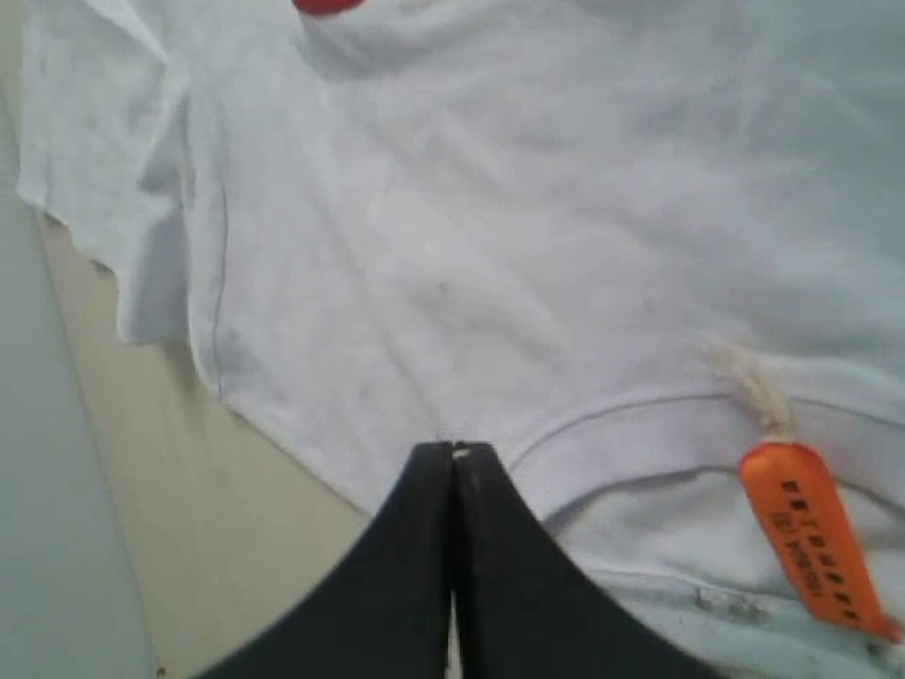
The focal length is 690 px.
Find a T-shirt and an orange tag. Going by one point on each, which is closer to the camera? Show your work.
T-shirt: at (416, 219), depth ≈ 20.5 cm
Orange tag: at (789, 487), depth ≈ 13.5 cm
Comparison: 13.5 < 20.5
Answer: orange tag
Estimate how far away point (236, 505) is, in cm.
33.6
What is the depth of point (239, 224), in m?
0.264
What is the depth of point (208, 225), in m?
0.277
